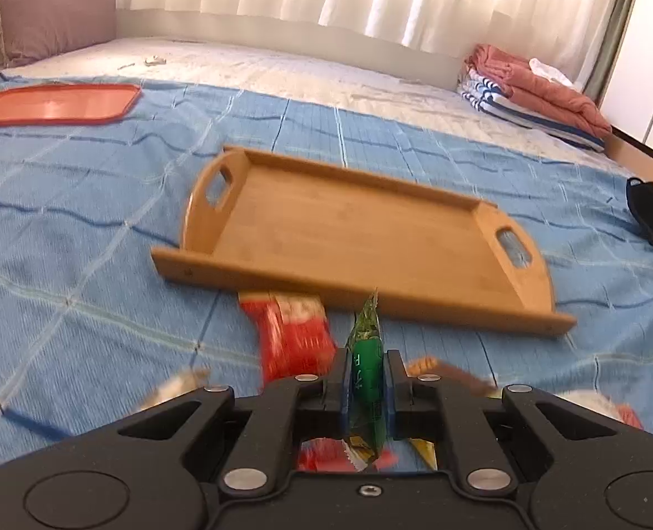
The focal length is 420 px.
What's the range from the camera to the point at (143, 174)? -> 44.2 centimetres.
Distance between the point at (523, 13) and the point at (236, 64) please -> 125.6 centimetres.
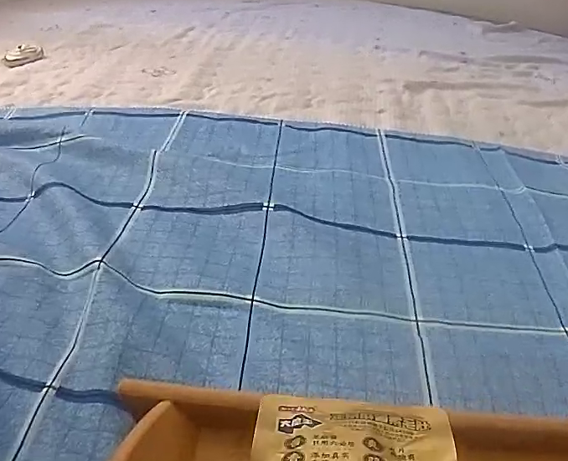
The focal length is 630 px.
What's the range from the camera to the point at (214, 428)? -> 30.0 centimetres.
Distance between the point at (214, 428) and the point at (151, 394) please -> 3.6 centimetres.
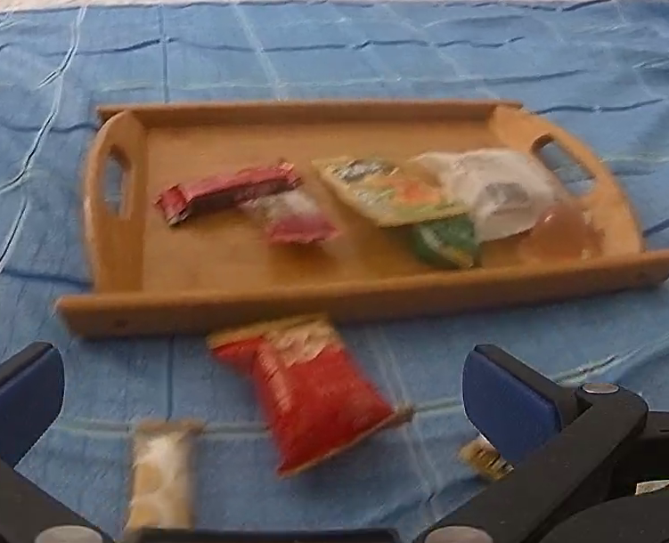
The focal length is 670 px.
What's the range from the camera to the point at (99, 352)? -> 32.3 centimetres.
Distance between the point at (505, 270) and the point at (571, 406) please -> 27.5 centimetres.
